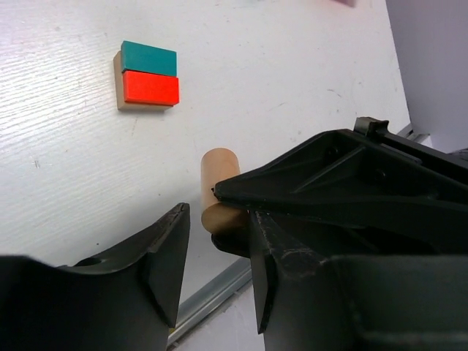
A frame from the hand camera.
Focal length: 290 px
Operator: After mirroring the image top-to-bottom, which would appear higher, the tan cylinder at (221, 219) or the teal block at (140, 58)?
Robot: the tan cylinder
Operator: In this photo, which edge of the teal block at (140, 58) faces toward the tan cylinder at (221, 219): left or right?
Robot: right
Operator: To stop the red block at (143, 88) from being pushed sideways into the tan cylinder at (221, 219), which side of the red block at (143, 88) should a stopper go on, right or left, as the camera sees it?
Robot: right
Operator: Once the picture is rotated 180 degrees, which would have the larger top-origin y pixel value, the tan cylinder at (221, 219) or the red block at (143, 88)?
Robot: the red block
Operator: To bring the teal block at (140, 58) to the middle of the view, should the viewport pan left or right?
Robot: left
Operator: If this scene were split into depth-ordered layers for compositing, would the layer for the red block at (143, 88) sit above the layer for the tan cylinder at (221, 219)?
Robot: no
